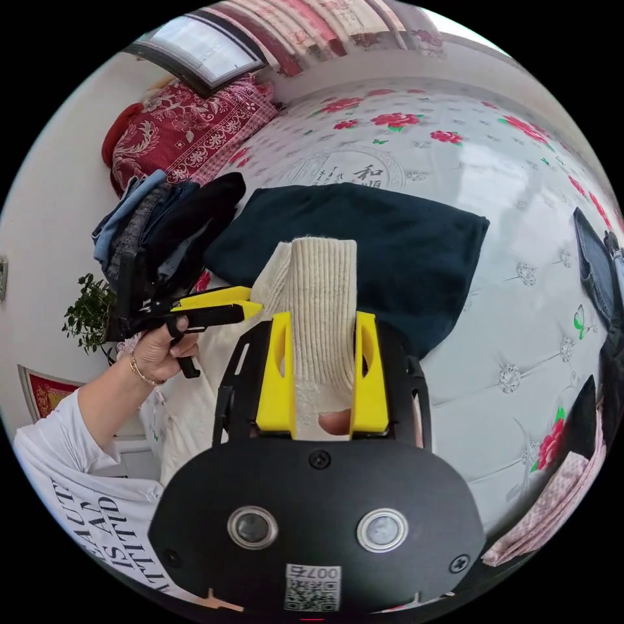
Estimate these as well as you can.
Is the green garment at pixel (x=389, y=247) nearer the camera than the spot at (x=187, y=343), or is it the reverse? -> The green garment at pixel (x=389, y=247)
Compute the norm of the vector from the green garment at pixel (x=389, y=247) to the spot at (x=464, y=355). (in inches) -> 5.2 in
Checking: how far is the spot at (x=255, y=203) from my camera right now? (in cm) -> 31.5 cm
